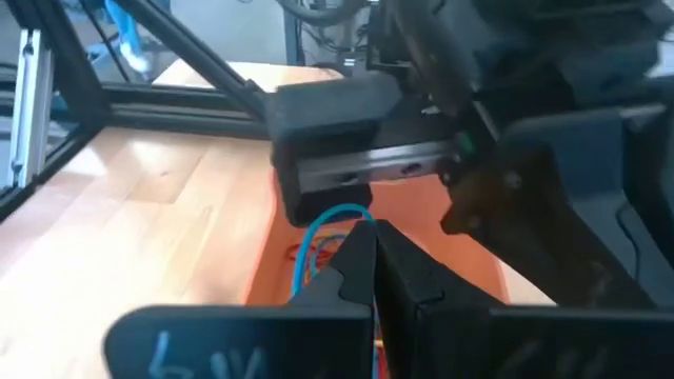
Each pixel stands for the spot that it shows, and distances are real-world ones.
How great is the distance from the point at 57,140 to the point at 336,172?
0.404m

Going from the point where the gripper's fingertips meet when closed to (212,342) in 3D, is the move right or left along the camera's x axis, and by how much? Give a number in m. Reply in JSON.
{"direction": "left", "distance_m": 0.023}

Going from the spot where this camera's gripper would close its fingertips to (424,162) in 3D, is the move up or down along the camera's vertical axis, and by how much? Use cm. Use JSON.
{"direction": "up", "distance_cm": 2.7}

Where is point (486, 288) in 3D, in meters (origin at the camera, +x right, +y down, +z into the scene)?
(0.083, 0.055, 0.192)

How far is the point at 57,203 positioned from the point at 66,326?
0.452 feet

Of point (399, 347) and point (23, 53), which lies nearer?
point (399, 347)

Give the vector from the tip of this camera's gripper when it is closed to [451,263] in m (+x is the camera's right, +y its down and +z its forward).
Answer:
(0.072, 0.035, 0.141)

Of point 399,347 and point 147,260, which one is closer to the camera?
point 399,347

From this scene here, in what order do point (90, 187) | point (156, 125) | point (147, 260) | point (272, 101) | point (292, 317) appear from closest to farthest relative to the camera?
point (292, 317) < point (272, 101) < point (147, 260) < point (90, 187) < point (156, 125)

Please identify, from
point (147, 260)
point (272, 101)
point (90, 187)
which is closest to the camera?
point (272, 101)

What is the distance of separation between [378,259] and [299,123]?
39 mm

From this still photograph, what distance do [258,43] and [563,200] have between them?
238.0cm

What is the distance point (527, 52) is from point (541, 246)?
0.184 feet

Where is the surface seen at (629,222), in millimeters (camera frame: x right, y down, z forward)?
(71, 8, 83)

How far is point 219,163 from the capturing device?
36.1cm

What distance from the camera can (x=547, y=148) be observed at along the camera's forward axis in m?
0.084

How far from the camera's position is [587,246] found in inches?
3.39

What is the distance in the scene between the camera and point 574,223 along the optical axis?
0.087 meters

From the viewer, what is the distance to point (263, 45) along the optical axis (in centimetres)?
219.9

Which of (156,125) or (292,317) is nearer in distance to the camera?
(292,317)

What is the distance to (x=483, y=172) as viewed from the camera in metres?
0.096

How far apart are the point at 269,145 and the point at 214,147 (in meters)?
0.060

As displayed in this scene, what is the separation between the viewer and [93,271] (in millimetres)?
264

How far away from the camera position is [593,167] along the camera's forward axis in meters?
0.085

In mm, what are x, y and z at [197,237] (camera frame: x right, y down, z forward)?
(-119, 40, 291)

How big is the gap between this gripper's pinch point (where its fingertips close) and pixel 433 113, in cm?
4.7

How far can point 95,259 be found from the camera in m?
0.272
